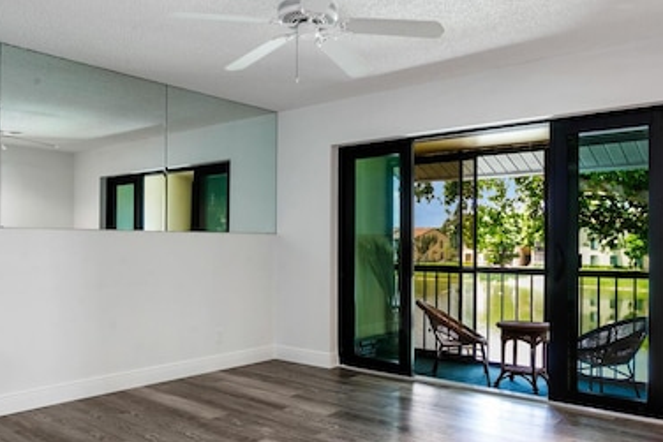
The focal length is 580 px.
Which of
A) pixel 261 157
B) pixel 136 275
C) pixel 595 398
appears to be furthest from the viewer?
pixel 261 157

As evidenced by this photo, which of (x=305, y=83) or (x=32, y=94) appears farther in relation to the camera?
(x=305, y=83)

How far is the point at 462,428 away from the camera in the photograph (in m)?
3.55

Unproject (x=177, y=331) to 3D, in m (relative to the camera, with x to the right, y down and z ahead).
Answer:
(-1.34, 0.97, 4.98)

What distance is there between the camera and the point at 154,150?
4.84 metres

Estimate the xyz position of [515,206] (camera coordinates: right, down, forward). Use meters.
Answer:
(1.98, -0.14, 6.18)

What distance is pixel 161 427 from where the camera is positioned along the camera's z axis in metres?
3.61

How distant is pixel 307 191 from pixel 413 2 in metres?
2.67

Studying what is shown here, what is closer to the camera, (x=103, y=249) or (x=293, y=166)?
(x=103, y=249)

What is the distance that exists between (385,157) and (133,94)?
2187 millimetres

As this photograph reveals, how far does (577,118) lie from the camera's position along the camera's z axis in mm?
4041

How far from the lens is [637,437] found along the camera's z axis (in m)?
3.34

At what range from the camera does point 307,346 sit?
558 centimetres

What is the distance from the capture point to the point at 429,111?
15.7ft

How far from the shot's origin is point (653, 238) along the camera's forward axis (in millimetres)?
3654

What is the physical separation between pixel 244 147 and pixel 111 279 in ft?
5.93

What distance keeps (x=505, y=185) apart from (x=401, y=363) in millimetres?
2399

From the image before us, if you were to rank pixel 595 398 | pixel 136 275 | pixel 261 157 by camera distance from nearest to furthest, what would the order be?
1. pixel 595 398
2. pixel 136 275
3. pixel 261 157

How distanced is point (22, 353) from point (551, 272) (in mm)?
3776

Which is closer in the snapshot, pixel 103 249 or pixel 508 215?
pixel 103 249

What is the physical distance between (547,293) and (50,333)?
12.0 feet

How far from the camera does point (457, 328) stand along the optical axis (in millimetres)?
5410

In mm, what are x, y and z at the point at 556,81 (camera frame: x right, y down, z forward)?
(1572, -965, 4074)
